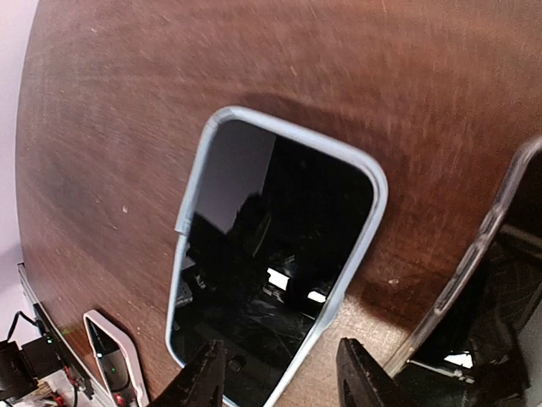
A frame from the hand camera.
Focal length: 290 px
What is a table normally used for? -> Holding things at a handy height
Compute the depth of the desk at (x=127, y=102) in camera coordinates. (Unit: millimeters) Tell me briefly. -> The desk at (x=127, y=102) appears at a camera distance of 155 mm.
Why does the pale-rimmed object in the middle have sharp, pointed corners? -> Its corners are actually rounded, not sharp.
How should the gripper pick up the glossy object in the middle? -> Gently by its edges, without pressing the shiny face
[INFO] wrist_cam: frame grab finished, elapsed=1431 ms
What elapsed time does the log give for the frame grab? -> The log gives an elapsed time of 1431 ms.
